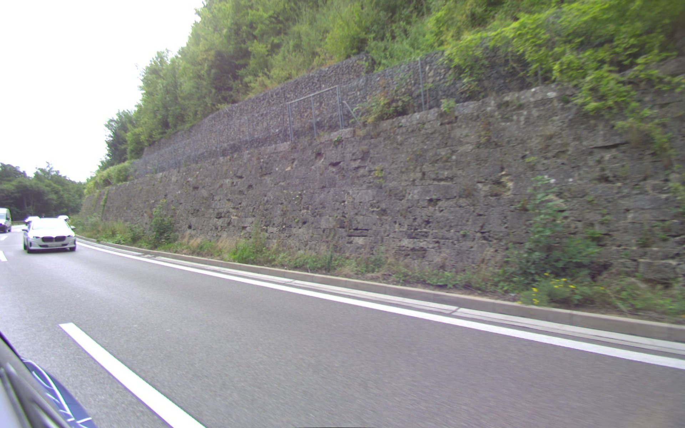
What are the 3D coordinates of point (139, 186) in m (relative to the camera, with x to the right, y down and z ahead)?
(-12.14, -1.55, 21.87)

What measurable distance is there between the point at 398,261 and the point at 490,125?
333cm

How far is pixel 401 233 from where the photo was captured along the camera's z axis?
26.1ft

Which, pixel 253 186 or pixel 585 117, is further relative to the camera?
pixel 253 186

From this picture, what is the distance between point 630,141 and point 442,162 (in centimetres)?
317

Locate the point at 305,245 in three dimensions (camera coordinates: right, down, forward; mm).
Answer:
(-879, 892, 9861)

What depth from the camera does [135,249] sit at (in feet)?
57.0

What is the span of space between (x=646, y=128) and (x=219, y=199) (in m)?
12.6

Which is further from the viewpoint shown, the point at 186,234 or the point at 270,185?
the point at 186,234

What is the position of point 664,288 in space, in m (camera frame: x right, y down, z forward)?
(4.57, 1.03, 4.97)

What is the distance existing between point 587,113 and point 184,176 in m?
15.8

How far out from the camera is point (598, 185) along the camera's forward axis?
5.78m

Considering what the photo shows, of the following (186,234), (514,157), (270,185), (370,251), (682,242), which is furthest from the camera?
(186,234)

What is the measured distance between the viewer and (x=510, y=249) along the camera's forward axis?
252 inches

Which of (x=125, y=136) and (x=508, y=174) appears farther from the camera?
(x=125, y=136)

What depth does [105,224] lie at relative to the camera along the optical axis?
2270cm

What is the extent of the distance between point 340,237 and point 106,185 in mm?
31813

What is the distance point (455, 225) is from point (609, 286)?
2652 millimetres

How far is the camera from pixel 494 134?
7133mm

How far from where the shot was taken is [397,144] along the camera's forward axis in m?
8.69

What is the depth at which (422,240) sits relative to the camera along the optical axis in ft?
24.9

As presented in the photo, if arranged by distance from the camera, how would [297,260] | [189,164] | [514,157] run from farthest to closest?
1. [189,164]
2. [297,260]
3. [514,157]

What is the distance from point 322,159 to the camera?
10.5 m
